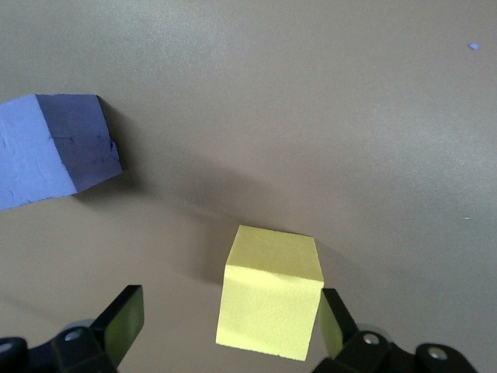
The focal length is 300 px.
Input: Coming at the yellow block at (273, 284) from the same side as the blue block at (57, 148): is that the right or left in the camera image?
Output: Left
Input: Scanning the image right to left, which of the blue block at (57, 148) or the yellow block at (273, 284) would the arm reach last?
Output: The blue block
Input: Moving your eyes downward from the top of the picture, which do you hit first: the blue block at (57, 148) or the yellow block at (273, 284)?
Output: The blue block
